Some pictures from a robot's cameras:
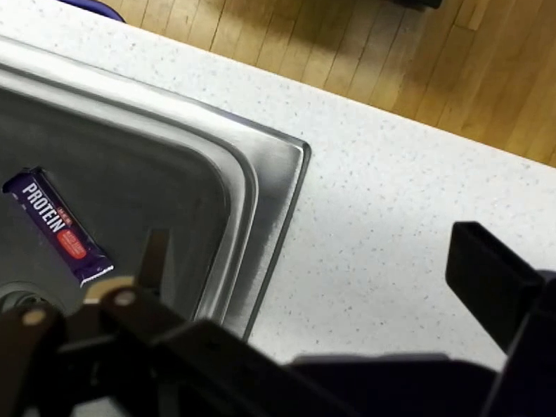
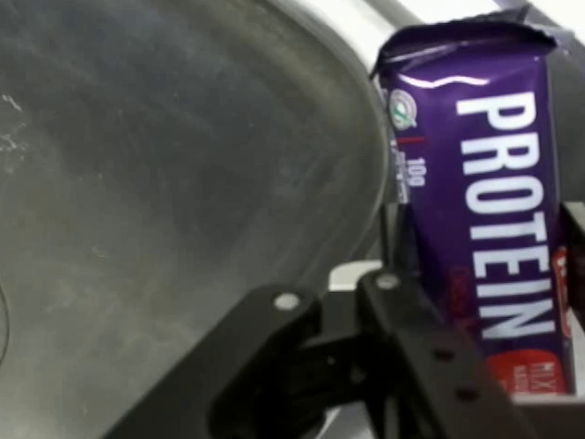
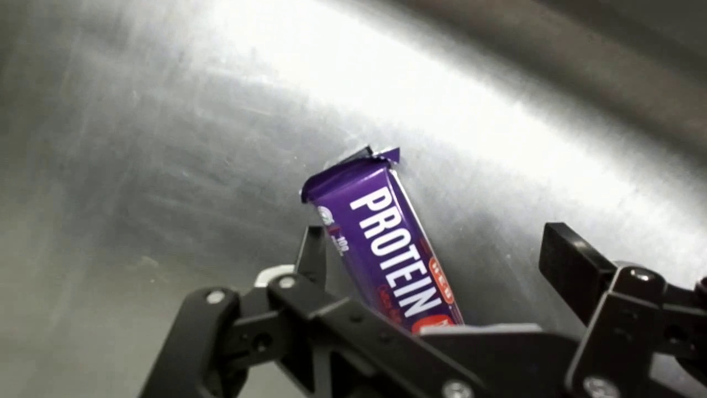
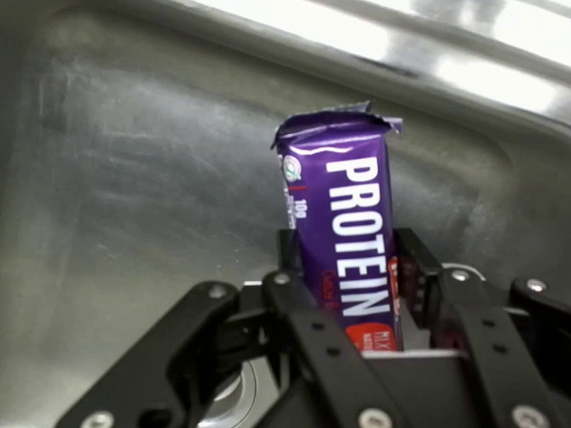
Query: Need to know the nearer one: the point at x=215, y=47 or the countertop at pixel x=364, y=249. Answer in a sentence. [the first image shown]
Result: The point at x=215, y=47 and the countertop at pixel x=364, y=249 differ in depth, and the closer of them is the countertop at pixel x=364, y=249.
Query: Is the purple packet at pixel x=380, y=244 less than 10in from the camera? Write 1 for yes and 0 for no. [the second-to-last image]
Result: 1
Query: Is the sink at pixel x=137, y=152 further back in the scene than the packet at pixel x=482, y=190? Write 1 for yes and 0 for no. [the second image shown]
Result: 1
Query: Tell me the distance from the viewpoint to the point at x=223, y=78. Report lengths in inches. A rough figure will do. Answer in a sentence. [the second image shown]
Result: As far as I can tell, the point at x=223, y=78 is 13in from the camera.
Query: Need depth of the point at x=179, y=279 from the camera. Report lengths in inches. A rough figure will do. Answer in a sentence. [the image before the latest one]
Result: The depth of the point at x=179, y=279 is 8in.
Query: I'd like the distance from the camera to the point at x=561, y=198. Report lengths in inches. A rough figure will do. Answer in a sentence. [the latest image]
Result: The camera sees the point at x=561, y=198 at a depth of 9in.
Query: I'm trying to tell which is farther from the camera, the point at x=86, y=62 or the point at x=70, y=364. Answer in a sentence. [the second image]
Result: When the point at x=86, y=62 and the point at x=70, y=364 are compared by camera distance, the farther is the point at x=70, y=364.
